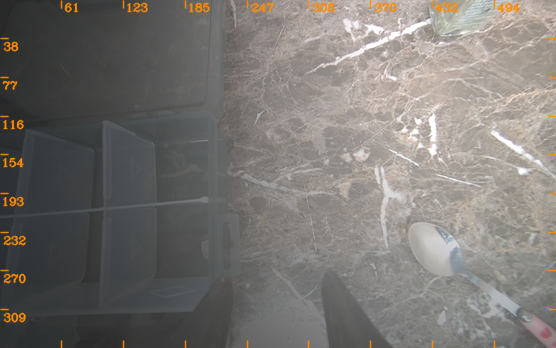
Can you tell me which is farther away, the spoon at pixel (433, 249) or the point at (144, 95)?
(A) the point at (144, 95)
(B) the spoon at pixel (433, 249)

(A) the point at (144, 95)

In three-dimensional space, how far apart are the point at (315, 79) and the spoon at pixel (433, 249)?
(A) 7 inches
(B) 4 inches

(A) 7 inches

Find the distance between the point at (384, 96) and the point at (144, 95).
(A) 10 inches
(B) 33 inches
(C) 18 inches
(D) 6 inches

(A) 10 inches

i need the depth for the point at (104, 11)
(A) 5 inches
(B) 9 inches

(B) 9 inches

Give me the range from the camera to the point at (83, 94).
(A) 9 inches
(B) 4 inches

(A) 9 inches

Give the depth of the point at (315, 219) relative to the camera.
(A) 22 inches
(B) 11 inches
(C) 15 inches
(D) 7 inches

(D) 7 inches

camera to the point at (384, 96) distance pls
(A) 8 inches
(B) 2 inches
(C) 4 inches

(A) 8 inches

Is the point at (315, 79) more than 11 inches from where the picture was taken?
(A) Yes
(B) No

(B) No

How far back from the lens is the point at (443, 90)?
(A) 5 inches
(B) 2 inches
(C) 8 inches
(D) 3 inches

(C) 8 inches

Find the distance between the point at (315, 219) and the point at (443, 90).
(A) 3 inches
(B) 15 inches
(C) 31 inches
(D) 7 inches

(D) 7 inches

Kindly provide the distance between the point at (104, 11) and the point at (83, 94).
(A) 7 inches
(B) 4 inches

(B) 4 inches

